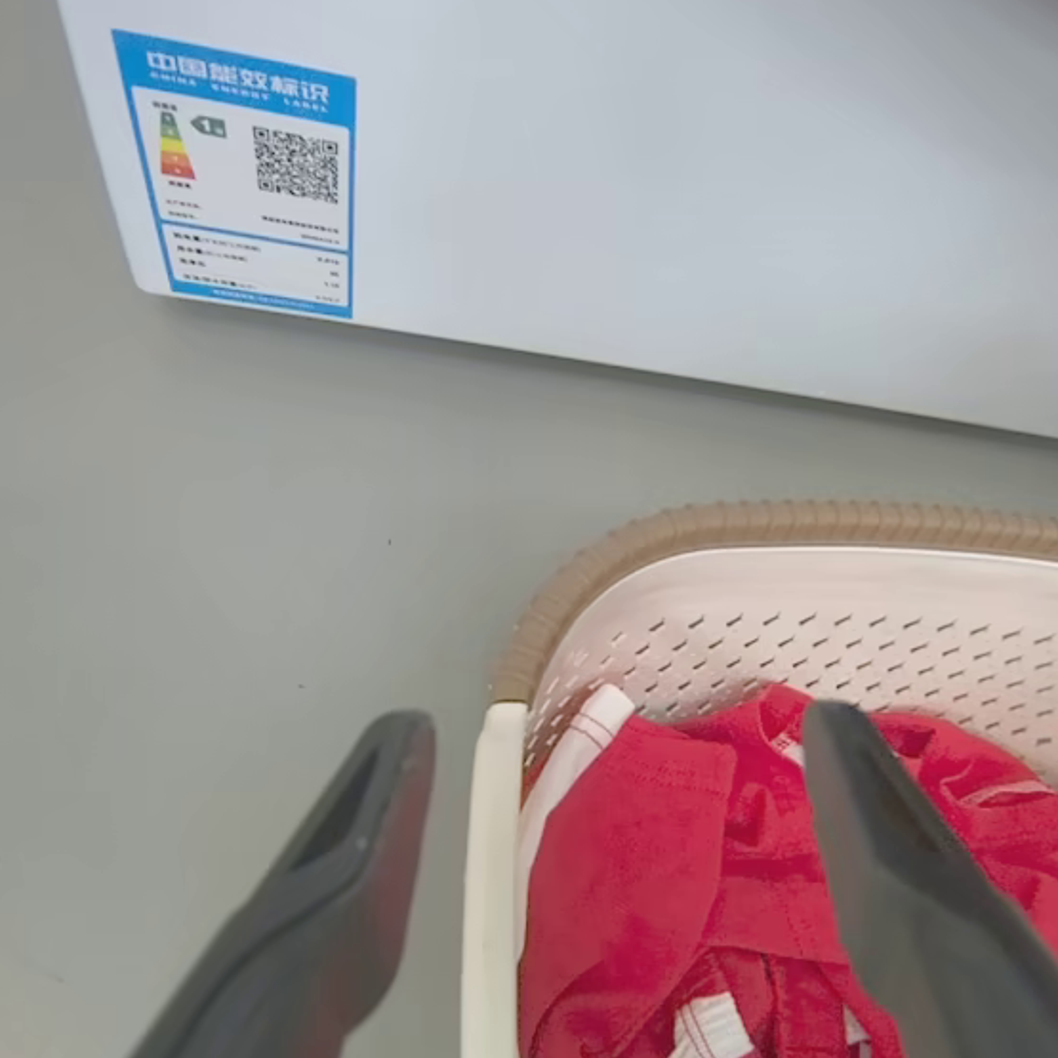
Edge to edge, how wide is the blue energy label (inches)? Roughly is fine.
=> 3 in
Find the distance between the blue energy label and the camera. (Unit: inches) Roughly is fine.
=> 11 in
